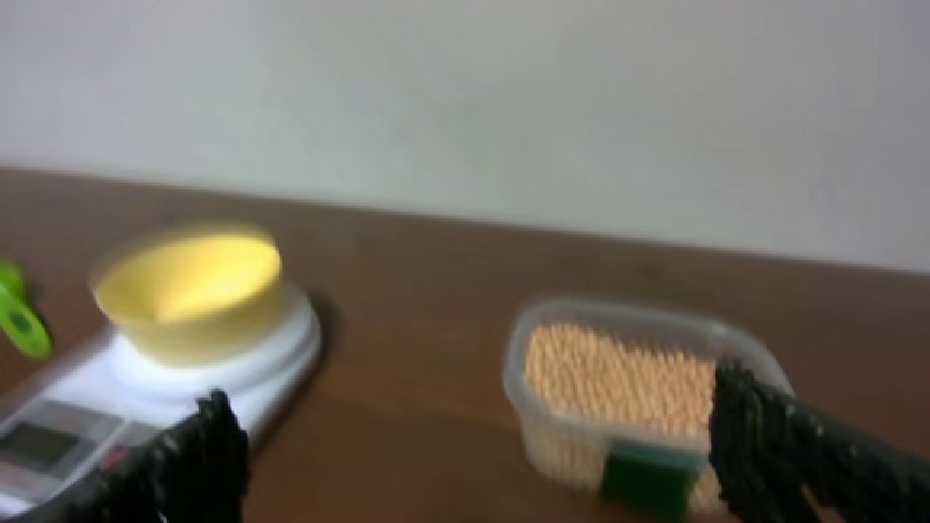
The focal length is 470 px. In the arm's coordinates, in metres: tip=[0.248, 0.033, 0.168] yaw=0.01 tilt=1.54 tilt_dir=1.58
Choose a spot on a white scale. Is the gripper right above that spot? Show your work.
White scale: at (95, 407)
Where the gripper would land: below the image
Offset right in the image ≈ -0.227 m
Offset up in the image ≈ 0.156 m
Image right, in the arm's axes = (cos(yaw), sin(yaw)) = (cos(0.01), sin(0.01)) = (1.000, 0.010)
Image up, in the arm's axes = (-sin(yaw), cos(yaw)) = (-0.010, 1.000)
Move = offset right × image right + offset up × image up = -0.227 × (1.000, 0.010) + 0.156 × (-0.010, 1.000) = (-0.229, 0.154) m
Goal = tip + move = (0.248, 0.033) + (-0.229, 0.154) = (0.019, 0.187) m
Length of the move = √((-0.229)² + 0.154²) = 0.276 m
Lined up (within 0.02 m)? 0.276 ≥ 0.02, so no
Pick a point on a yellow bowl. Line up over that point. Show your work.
Yellow bowl: at (185, 288)
Where the gripper would land: below the image
Offset right in the image ≈ -0.216 m
Offset up in the image ≈ 0.258 m
Image right, in the arm's axes = (cos(yaw), sin(yaw)) = (cos(0.01), sin(0.01)) = (1.000, 0.010)
Image up, in the arm's axes = (-sin(yaw), cos(yaw)) = (-0.010, 1.000)
Move = offset right × image right + offset up × image up = -0.216 × (1.000, 0.010) + 0.258 × (-0.010, 1.000) = (-0.219, 0.256) m
Goal = tip + move = (0.248, 0.033) + (-0.219, 0.256) = (0.029, 0.289) m
Length of the move = √((-0.219)² + 0.256²) = 0.337 m
Lined up before moving (within 0.02 m)? 0.337 ≥ 0.02, so no
